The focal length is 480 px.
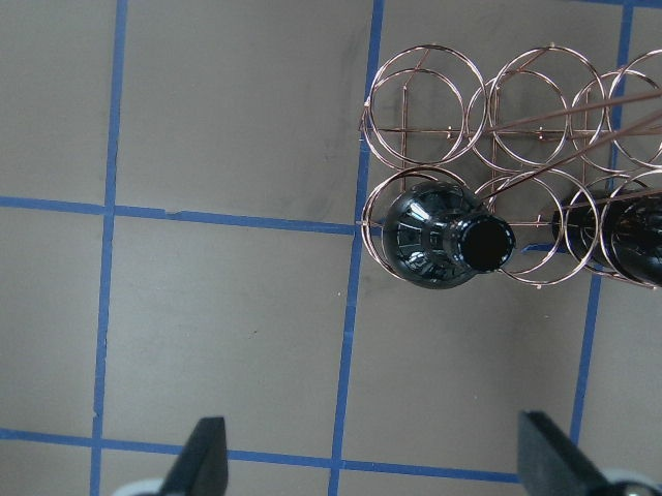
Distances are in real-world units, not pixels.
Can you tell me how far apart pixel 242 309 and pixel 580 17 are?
1.412 feet

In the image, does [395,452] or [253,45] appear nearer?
[253,45]

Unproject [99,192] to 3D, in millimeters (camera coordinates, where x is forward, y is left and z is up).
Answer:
(466, 231, 51)

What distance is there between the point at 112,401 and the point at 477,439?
0.371m

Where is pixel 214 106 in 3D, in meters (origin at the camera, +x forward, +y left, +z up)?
(0.459, 0.118, 0.133)

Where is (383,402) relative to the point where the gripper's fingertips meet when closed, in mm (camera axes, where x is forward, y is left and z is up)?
(322, -36, -99)

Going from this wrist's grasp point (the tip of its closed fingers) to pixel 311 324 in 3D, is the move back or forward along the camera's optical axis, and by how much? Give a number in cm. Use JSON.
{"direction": "forward", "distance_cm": 31.6}

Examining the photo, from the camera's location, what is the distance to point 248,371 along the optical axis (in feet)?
1.572

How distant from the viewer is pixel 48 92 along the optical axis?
0.458m

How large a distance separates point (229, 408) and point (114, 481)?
0.143 m

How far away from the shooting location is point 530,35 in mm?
453

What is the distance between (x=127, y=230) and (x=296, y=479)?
0.303 m

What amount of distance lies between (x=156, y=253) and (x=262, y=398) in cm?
17.9

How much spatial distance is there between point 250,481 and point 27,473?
0.759 ft

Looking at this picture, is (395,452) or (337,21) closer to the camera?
(337,21)

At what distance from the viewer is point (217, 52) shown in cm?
45.5

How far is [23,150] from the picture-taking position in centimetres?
46.2

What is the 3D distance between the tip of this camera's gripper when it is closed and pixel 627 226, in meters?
0.271

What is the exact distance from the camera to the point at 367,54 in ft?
1.491

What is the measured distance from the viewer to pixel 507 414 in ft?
1.580

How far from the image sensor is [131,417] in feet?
1.585

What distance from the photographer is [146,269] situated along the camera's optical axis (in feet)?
1.546

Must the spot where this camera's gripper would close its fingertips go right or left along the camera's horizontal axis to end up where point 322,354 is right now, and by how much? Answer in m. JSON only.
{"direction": "left", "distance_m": 0.026}

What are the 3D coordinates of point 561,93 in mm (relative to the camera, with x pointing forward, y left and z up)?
(416, -195, 132)
